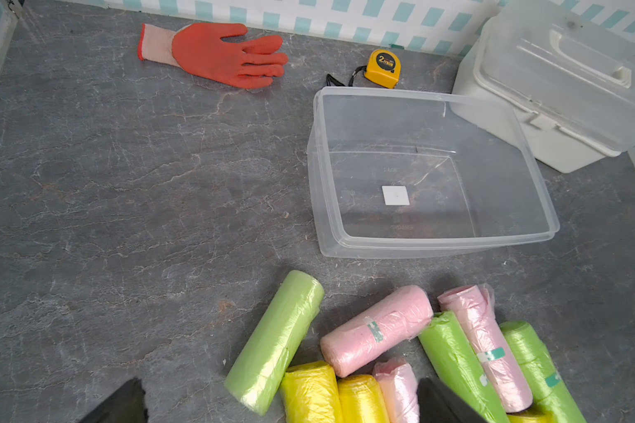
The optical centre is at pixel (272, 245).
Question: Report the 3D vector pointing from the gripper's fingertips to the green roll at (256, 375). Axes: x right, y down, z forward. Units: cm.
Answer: (-2.2, 7.5, 18.3)

